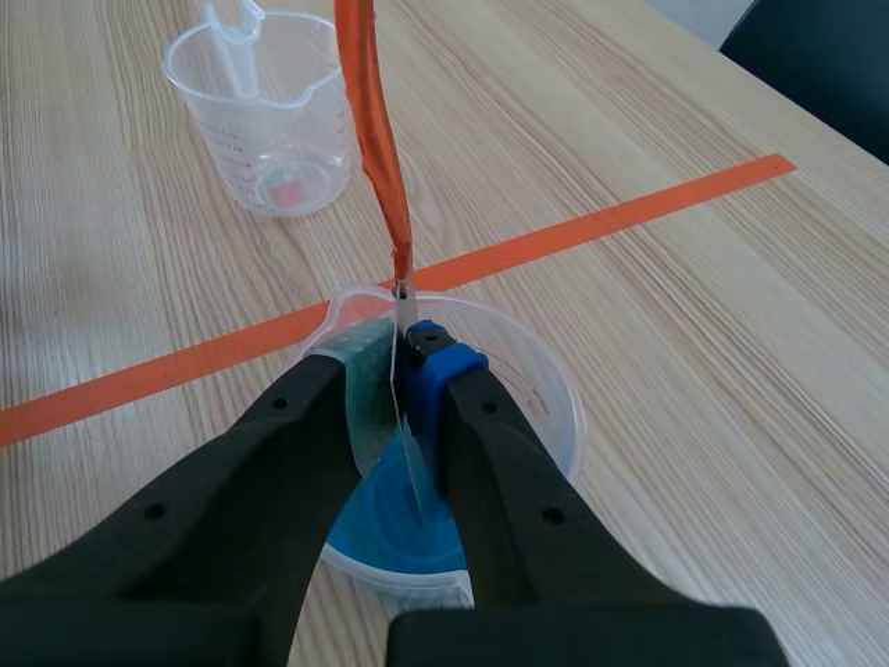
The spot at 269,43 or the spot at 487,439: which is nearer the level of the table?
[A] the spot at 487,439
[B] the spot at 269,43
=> [B] the spot at 269,43
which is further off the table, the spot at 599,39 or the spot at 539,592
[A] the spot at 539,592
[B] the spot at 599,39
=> [A] the spot at 539,592
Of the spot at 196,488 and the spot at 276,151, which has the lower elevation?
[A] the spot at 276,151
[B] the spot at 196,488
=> [A] the spot at 276,151
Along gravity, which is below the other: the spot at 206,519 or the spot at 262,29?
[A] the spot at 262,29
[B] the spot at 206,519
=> [A] the spot at 262,29
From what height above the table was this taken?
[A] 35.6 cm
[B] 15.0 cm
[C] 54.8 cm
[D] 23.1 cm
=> [D] 23.1 cm
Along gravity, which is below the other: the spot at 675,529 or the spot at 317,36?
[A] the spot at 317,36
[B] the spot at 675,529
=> [B] the spot at 675,529
